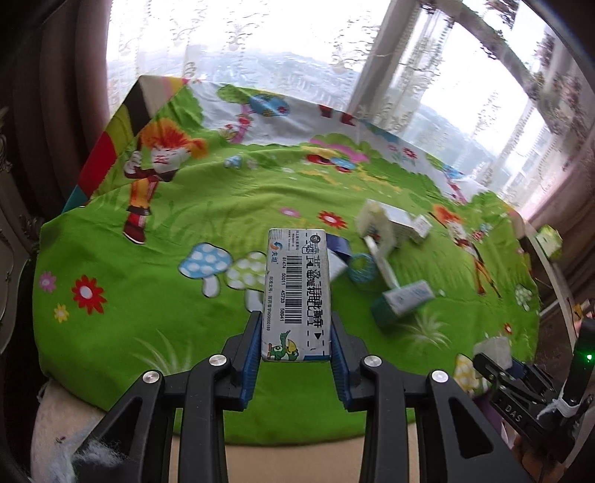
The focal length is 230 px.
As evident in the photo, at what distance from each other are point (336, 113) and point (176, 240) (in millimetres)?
499

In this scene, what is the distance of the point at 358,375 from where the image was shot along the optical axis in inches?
2.72

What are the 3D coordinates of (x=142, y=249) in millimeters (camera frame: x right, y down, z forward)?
(-141, -7, 183)

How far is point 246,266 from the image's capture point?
0.722 feet

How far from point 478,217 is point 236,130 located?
1.967 ft

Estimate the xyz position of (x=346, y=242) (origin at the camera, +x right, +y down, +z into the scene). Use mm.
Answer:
(59, -16, 247)

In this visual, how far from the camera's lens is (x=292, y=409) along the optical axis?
148 mm

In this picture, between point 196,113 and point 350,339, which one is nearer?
point 350,339

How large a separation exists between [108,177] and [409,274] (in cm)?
40.0

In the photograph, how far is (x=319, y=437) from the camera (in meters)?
0.137

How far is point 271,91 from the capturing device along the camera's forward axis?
1.504 ft

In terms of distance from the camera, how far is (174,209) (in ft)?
0.761

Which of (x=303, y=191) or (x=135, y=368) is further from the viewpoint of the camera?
(x=303, y=191)

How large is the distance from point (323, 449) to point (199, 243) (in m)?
0.222

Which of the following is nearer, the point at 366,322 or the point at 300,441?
the point at 300,441

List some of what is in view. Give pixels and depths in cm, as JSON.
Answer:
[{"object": "long white barcode box", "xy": [296, 294], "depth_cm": 10.6}]

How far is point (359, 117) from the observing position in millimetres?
512

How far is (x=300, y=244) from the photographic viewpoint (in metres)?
0.118
